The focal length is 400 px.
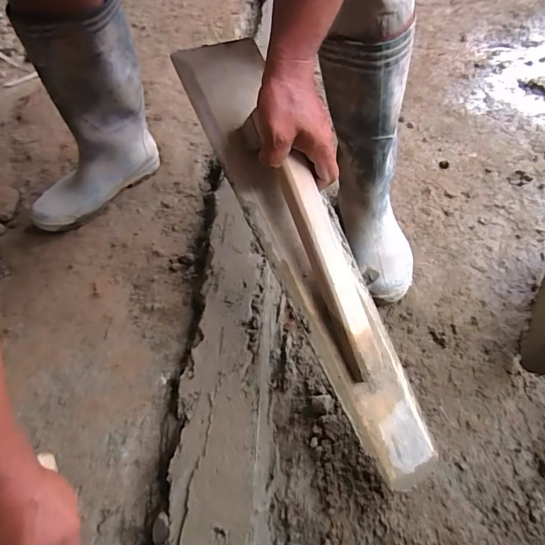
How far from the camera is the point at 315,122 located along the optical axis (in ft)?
1.320

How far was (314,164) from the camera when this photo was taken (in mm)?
438

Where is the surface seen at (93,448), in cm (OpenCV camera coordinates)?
(-24.0, 23.5, 53.5)

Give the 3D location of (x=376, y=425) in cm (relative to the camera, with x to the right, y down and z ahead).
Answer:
(12.2, 17.9, 47.0)

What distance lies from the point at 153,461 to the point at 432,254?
554 millimetres

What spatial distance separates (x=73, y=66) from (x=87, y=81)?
0.092 feet

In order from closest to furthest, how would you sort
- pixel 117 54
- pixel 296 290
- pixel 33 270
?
pixel 296 290 → pixel 117 54 → pixel 33 270

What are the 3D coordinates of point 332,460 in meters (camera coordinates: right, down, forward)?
(0.081, 0.254, 0.542)

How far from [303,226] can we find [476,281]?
369mm

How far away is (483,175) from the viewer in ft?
2.635

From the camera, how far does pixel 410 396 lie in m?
0.488

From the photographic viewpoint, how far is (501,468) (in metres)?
0.506

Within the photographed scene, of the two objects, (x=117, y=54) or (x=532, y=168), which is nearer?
(x=117, y=54)

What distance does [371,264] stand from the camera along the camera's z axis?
0.645m

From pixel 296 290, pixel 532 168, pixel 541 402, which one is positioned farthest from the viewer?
pixel 532 168

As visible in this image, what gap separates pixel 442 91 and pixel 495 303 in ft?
1.958

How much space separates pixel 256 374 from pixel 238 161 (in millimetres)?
289

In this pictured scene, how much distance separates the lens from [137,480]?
0.534 meters

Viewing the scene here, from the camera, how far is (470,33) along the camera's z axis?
3.561 feet

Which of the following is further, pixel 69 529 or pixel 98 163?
pixel 98 163

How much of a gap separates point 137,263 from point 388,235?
44.1 centimetres

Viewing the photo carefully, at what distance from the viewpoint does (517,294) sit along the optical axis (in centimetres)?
64.2

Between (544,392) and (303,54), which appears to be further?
(544,392)
